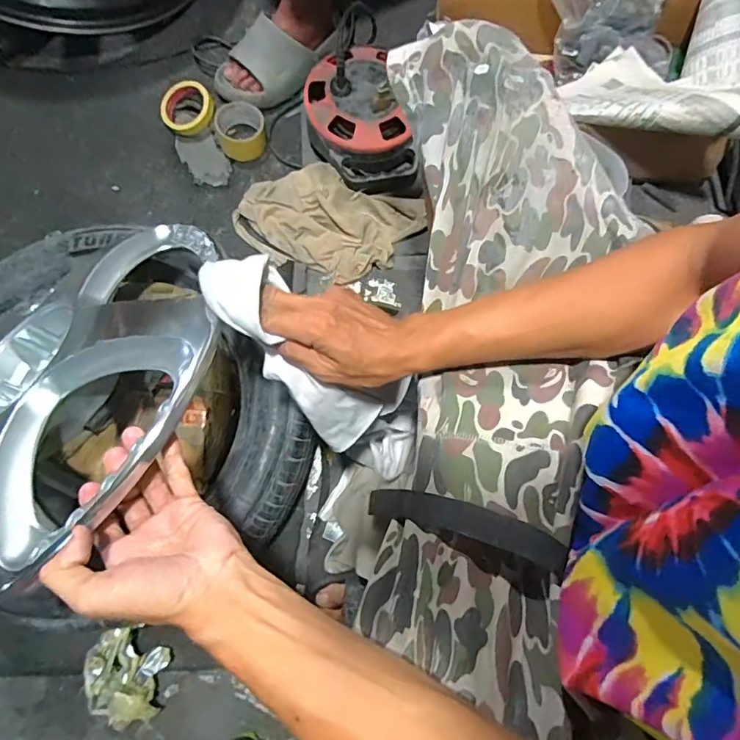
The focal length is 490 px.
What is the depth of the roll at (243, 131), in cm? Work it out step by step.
Edges: (241, 101), (240, 162)
Actual size: about 10.7 cm
Size in pixels = sqrt((241 - 240)^2 + (162 - 101)^2) = 61 px
Depth = focal length * actual size / size in pixels = 490 * 10.7 / 61 = 86.0 cm
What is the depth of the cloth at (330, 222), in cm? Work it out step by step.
Edges: (244, 194), (395, 248)
Actual size: about 26.9 cm
Size in pixels = sqrt((395 - 244)^2 + (248 - 194)^2) = 160 px
Depth = focal length * actual size / size in pixels = 490 * 26.9 / 160 = 82.4 cm
